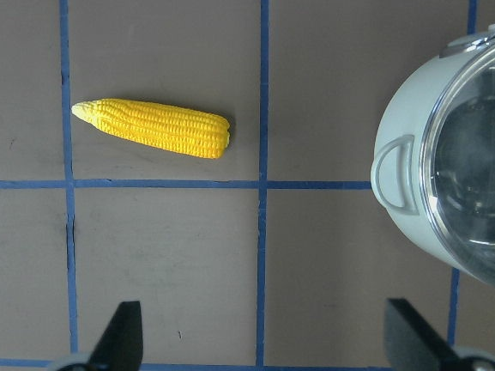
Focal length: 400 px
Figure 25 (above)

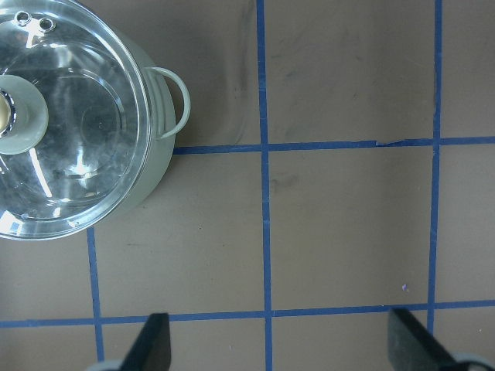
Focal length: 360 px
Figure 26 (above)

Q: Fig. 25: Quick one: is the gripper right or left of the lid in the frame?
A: left
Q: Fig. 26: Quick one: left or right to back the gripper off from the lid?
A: right
